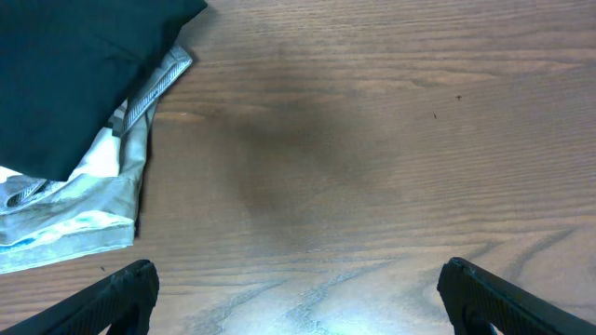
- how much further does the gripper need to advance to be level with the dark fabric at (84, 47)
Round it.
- 19 centimeters
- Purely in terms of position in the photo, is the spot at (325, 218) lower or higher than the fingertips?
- Higher
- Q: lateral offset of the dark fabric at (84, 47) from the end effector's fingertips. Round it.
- Left 18 centimeters
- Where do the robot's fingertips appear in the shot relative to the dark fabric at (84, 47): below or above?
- Below
